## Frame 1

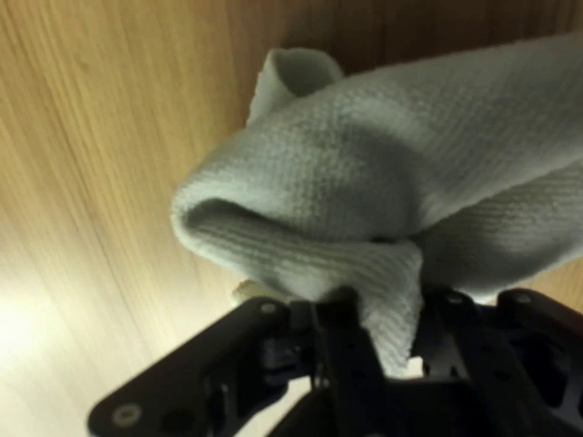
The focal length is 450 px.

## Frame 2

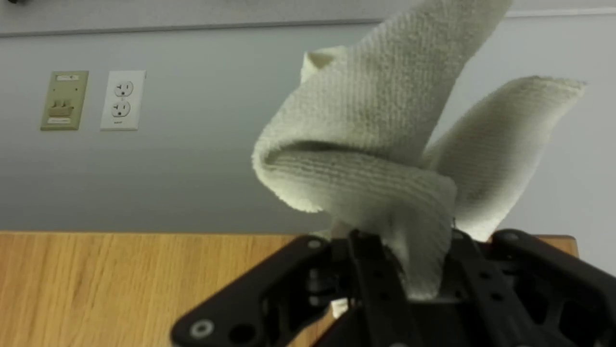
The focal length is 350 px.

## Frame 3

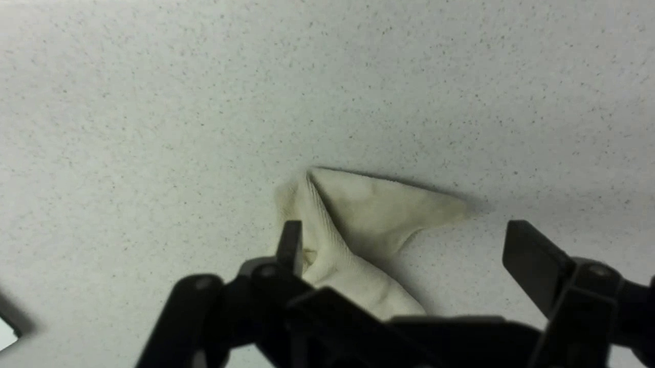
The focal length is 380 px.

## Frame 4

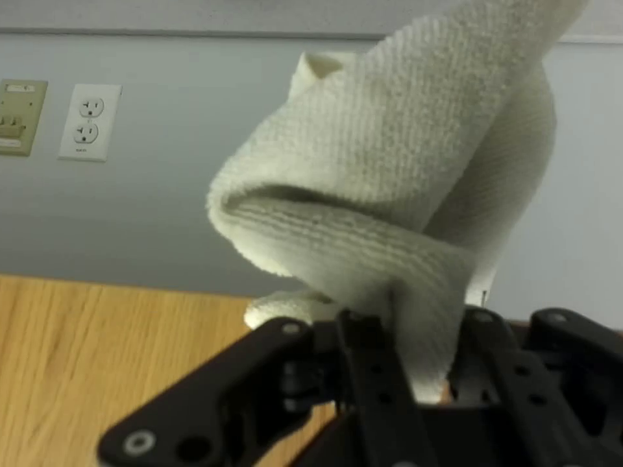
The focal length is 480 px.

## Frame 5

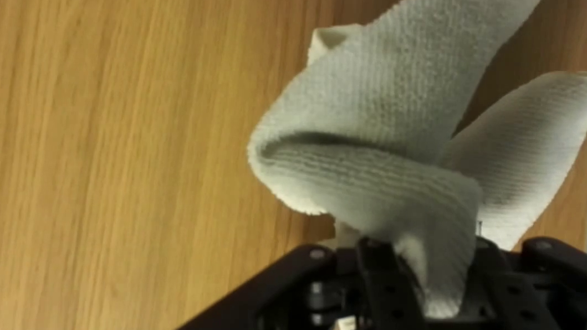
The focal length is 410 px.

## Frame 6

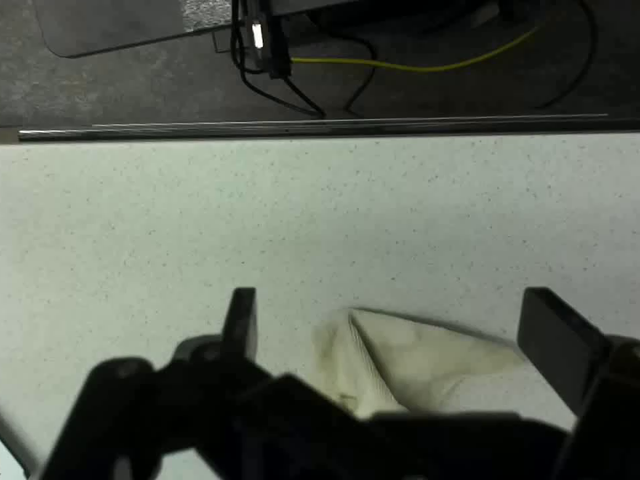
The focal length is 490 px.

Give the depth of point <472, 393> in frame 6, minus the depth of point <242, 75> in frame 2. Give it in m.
-0.213 m
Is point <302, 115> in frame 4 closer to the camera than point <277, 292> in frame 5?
No
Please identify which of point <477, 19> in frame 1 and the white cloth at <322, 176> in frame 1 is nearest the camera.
The white cloth at <322, 176> in frame 1
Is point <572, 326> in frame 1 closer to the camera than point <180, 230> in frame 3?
Yes
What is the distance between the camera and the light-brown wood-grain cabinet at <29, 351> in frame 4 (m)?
0.200 m
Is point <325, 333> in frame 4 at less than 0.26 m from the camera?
Yes
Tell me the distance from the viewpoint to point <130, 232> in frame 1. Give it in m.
0.210 m
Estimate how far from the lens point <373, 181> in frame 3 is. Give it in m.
0.307 m
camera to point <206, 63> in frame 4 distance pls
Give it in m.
0.661 m
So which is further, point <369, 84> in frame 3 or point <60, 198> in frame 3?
Point <60, 198> in frame 3
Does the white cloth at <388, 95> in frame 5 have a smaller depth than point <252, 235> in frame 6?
Yes
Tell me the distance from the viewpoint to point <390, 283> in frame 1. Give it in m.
0.121 m
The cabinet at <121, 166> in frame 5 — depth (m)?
0.210 m
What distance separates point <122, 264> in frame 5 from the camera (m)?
0.210 m
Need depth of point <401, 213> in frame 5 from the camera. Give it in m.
0.120 m
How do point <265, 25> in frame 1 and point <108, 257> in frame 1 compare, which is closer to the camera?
Point <265, 25> in frame 1
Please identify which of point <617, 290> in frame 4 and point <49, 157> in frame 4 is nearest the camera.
Point <617, 290> in frame 4
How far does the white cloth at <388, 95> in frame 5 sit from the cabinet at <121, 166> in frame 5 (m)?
0.146 m
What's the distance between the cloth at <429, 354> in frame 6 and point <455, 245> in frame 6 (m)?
0.092 m
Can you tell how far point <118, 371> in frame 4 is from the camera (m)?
0.196 m
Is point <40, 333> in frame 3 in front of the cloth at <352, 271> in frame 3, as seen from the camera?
No
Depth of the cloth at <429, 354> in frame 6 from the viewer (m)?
0.403 m
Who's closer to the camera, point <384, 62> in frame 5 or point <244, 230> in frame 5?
Point <384, 62> in frame 5
